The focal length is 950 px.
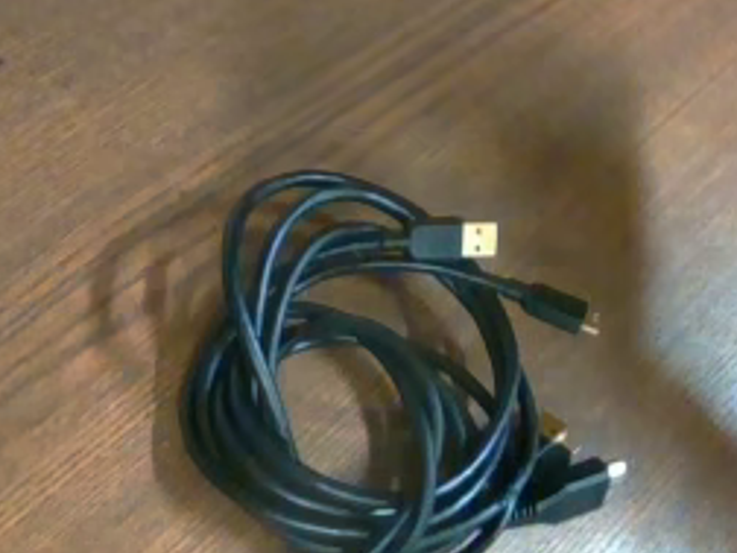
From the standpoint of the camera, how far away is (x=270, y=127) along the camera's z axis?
14.54 inches

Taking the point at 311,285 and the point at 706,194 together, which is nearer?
the point at 311,285

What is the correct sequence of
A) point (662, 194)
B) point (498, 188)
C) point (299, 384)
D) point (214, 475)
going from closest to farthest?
point (214, 475), point (299, 384), point (498, 188), point (662, 194)

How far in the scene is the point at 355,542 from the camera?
29.4cm

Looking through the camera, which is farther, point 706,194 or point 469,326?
point 706,194

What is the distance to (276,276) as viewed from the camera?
1.045 feet

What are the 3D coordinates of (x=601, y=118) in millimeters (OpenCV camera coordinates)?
(99, -67, 431)

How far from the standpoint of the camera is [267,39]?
38.5 cm

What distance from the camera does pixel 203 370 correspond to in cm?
30.7

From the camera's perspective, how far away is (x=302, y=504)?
11.50 inches

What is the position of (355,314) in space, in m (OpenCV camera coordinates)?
(-0.005, 0.014, 0.351)

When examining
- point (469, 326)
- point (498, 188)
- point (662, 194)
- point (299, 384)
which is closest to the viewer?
point (299, 384)

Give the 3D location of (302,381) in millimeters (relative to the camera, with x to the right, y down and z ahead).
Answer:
(-24, 37, 333)

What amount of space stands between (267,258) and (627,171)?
18.3 cm

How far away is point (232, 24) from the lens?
382 mm

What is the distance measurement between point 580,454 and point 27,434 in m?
0.201

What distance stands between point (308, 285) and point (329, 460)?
0.204ft

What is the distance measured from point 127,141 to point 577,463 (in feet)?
0.653

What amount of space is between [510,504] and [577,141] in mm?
172

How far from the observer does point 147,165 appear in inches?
13.57

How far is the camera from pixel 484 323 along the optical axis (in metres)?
0.345

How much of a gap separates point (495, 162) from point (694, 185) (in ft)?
0.315

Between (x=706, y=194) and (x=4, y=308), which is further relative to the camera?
(x=706, y=194)
